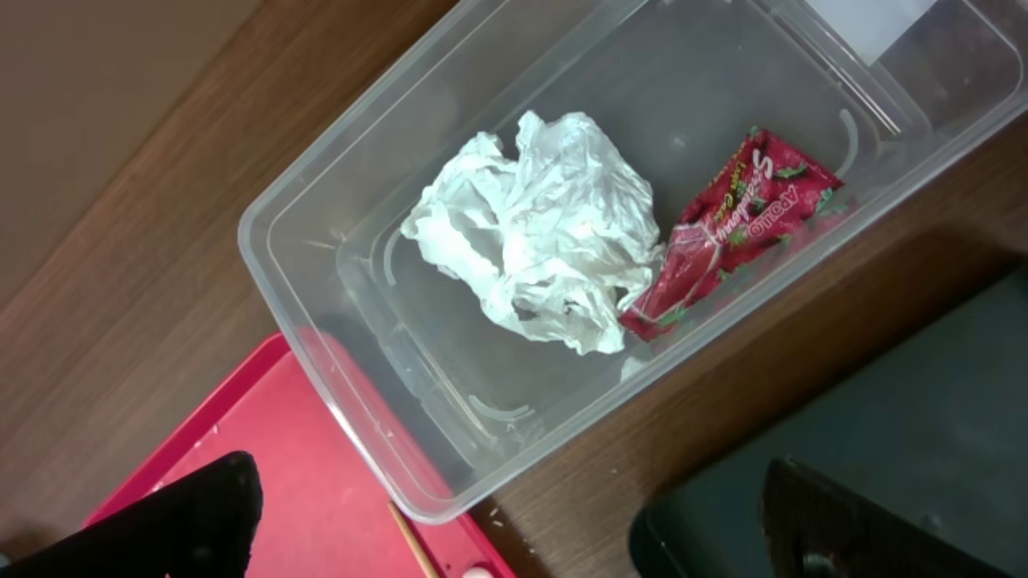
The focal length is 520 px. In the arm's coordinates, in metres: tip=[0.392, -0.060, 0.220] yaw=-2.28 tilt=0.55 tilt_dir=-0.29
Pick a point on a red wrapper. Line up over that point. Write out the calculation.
Red wrapper: pixel (773, 187)
Going straight down, the gripper lands at: (601, 373)
Error right in the picture ≈ 0.095 m
Error up in the picture ≈ 0.105 m
Picture right, in the arm's axes = (cos(yaw), sin(yaw)) = (cos(-2.28), sin(-2.28)) = (-0.651, -0.759)
Picture up, in the arm's axes = (-sin(yaw), cos(yaw)) = (0.759, -0.651)
Move = error right × picture right + error up × picture up = 0.095 × (-0.651, -0.759) + 0.105 × (0.759, -0.651) = (0.018, -0.140) m
Goal = tip + move = (0.392, -0.060) + (0.018, -0.140) = (0.410, -0.200) m
Distance to move = √(0.018² + (-0.140)²) = 0.141 m
Lined up before moving (within 0.02 m)? 0.141 ≥ 0.02, so no
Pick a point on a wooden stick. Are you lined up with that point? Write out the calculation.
Wooden stick: pixel (415, 545)
Going straight down, the gripper lands at: (601, 373)
Error right in the picture ≈ -0.121 m
Error up in the picture ≈ -0.116 m
Picture right, in the arm's axes = (cos(yaw), sin(yaw)) = (cos(-2.28), sin(-2.28)) = (-0.651, -0.759)
Picture up, in the arm's axes = (-sin(yaw), cos(yaw)) = (0.759, -0.651)
Move = error right × picture right + error up × picture up = -0.121 × (-0.651, -0.759) + (-0.116) × (0.759, -0.651) = (-0.009, 0.167) m
Goal = tip + move = (0.392, -0.060) + (-0.009, 0.167) = (0.383, 0.107) m
Distance to move = √((-0.009)² + 0.167²) = 0.167 m
Lined up (within 0.02 m)? 0.167 ≥ 0.02, so no
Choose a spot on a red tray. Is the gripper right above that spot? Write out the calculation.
Red tray: pixel (330, 535)
Going straight down, the gripper lands at: (601, 373)
Error right in the picture ≈ -0.186 m
Error up in the picture ≈ -0.118 m
Picture right, in the arm's axes = (cos(yaw), sin(yaw)) = (cos(-2.28), sin(-2.28)) = (-0.651, -0.759)
Picture up, in the arm's axes = (-sin(yaw), cos(yaw)) = (0.759, -0.651)
Move = error right × picture right + error up × picture up = -0.186 × (-0.651, -0.759) + (-0.118) × (0.759, -0.651) = (0.032, 0.218) m
Goal = tip + move = (0.392, -0.060) + (0.032, 0.218) = (0.424, 0.158) m
Distance to move = √(0.032² + 0.218²) = 0.220 m
Lined up (within 0.02 m)? 0.220 ≥ 0.02, so no
